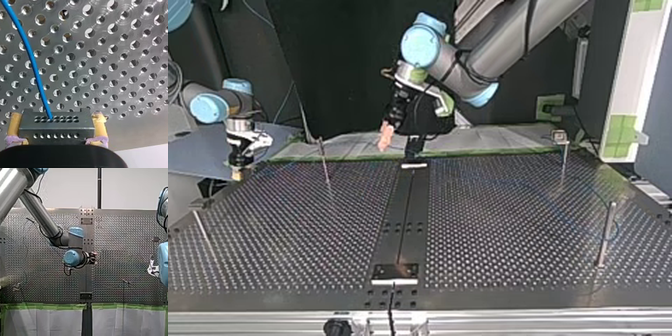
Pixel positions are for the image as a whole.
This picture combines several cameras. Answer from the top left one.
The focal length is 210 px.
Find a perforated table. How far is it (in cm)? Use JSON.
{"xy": [132, 70], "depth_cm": 21.1}
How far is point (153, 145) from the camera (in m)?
0.29
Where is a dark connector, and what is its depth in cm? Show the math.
Location: (56, 129)
Edge pixels: (19, 126), (93, 126)
Apparent size = 93 - 19 = 74 px
Physical size ≈ 3.9 cm
Depth = focal length * physical size / apparent size = 210 * 3.9 / 74 = 11.1 cm
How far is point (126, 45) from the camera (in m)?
0.19
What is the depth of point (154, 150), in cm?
29.9
